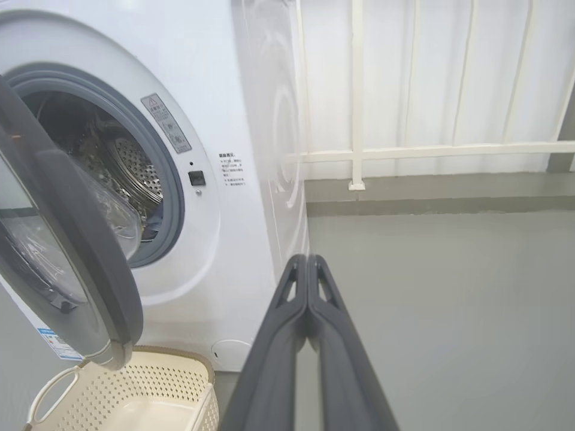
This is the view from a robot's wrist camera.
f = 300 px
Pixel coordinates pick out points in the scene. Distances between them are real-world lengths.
distance from pixel (22,63) to pixel (456,400) is roughly 84.6 cm
Measured from the camera, pixel (456,400) is 50.9 cm away.
The 3D distance between pixel (92,406) and pixel (24,338) comes to 43.2 cm.
